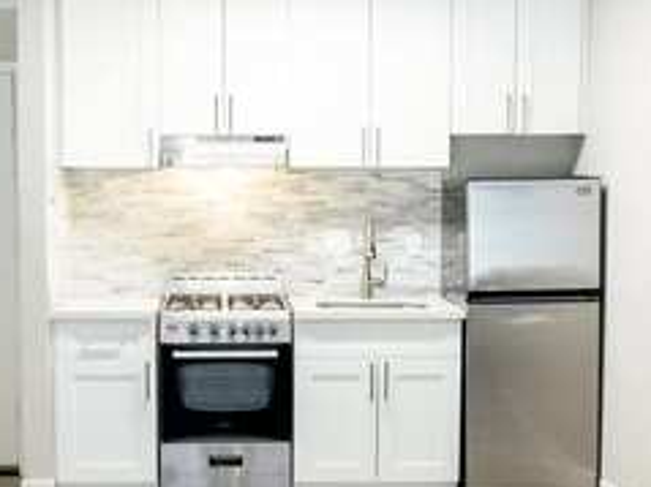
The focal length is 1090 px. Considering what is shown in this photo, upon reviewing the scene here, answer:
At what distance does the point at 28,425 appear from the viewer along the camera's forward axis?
4926 mm

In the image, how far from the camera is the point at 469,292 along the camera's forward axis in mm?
5030

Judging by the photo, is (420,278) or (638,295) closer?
(638,295)

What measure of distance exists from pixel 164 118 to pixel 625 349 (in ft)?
7.64

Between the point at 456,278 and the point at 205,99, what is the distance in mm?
1568

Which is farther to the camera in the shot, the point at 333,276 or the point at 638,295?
the point at 333,276

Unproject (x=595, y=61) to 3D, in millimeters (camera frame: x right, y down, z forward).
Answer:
(1247, -846, 5236)

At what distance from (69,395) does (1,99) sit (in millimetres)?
1574

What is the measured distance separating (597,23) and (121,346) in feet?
8.73

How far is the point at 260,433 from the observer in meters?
5.09

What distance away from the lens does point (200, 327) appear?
4961 millimetres

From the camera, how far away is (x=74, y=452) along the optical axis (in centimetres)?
497

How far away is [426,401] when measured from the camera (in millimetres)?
5112

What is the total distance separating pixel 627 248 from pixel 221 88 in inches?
77.5

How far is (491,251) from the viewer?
502 centimetres

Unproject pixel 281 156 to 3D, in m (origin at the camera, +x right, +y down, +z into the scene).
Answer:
(-0.21, -0.41, 5.15)

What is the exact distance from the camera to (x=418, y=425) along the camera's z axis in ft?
16.8

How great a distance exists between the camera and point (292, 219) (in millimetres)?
5604

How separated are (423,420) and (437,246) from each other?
3.26ft

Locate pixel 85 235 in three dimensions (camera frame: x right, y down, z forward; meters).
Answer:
(-1.23, -0.04, 5.51)
